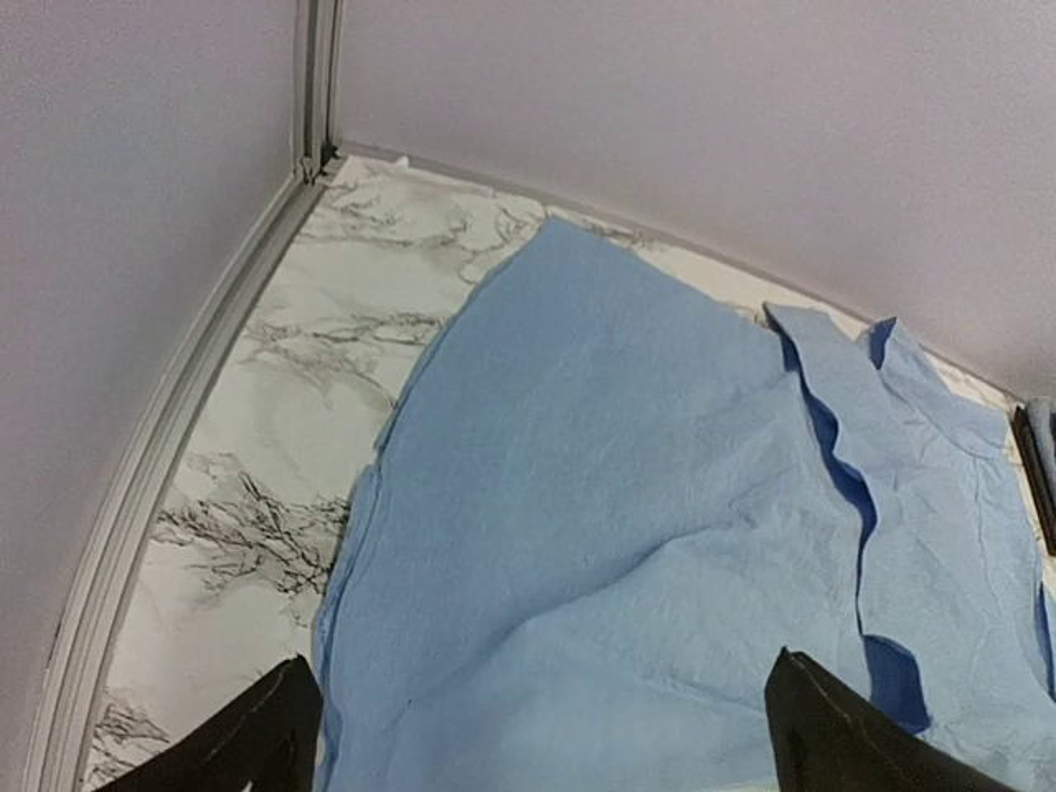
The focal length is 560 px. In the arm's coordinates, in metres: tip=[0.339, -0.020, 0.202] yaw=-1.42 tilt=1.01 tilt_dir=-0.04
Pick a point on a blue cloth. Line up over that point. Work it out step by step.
Blue cloth: pixel (632, 490)
Where the gripper would land: (437, 707)
Gap right in the picture ≈ 0.119 m
Gap up in the picture ≈ 0.136 m
Picture right, in the arm's axes = (cos(yaw), sin(yaw)) = (cos(-1.42), sin(-1.42)) = (0.150, -0.989)
Picture up, in the arm's axes = (-sin(yaw), cos(yaw)) = (0.989, 0.150)
Move = gap right * picture right + gap up * picture up = 0.119 * (0.150, -0.989) + 0.136 * (0.989, 0.150) = (0.152, -0.097) m
Target = tip + move = (0.339, -0.020) + (0.152, -0.097) = (0.491, -0.117) m
Distance to move = sqrt(0.152^2 + (-0.097)^2) = 0.180 m
Already lined up (within 0.02 m)? 0.180 >= 0.02, so no
